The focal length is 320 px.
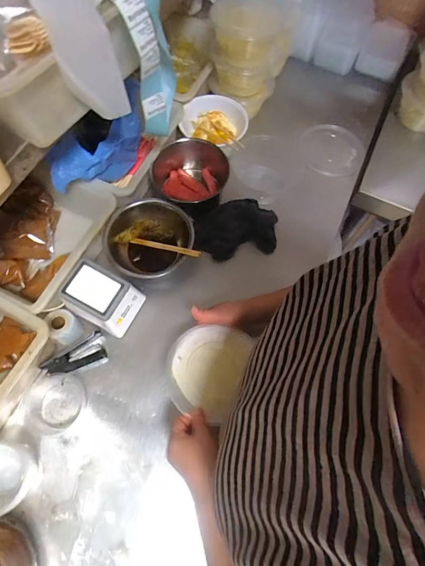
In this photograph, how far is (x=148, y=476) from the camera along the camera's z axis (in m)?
0.553

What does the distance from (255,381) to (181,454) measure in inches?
7.55

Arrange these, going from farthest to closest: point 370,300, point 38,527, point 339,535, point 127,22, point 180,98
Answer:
point 180,98 > point 38,527 > point 127,22 > point 370,300 > point 339,535

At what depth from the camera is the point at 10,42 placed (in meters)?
0.324

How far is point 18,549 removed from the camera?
47.5 centimetres

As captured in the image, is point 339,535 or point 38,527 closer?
point 339,535

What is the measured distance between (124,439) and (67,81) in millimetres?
560

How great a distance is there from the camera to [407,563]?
5.89 inches

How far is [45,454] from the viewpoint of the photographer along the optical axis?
560 mm

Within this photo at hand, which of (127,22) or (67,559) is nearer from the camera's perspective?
(127,22)

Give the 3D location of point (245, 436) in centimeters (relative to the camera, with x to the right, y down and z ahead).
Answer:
(3.2, 14.7, 30.3)

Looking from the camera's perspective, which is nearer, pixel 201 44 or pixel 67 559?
pixel 67 559

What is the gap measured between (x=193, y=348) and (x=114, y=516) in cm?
30.1

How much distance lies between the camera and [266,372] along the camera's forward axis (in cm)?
33.8

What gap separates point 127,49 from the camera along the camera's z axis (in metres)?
0.418

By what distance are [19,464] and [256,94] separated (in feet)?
3.107

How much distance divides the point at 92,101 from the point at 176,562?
710 millimetres

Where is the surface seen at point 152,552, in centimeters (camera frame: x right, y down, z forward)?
(-9.7, 43.4, 51.1)

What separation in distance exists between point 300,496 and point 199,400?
12.85 inches

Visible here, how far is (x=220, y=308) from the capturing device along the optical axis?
55.7cm

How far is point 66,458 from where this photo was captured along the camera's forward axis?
550 millimetres

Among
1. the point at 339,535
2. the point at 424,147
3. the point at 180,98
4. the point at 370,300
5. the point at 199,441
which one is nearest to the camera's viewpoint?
the point at 339,535

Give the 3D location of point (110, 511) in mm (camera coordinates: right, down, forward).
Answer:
(-168, 378, 523)
